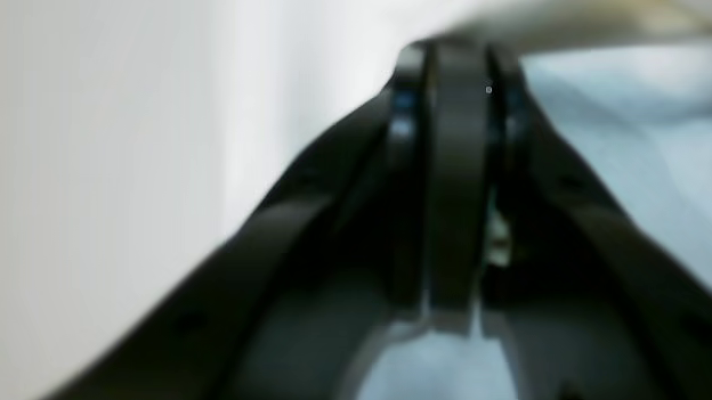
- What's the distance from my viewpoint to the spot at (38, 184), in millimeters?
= 155
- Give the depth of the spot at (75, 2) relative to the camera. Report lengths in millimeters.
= 161
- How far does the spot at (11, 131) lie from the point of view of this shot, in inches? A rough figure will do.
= 6
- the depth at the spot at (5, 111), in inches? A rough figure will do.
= 6
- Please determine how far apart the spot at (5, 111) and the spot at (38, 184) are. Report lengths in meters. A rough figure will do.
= 0.02
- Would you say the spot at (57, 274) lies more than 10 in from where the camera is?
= no
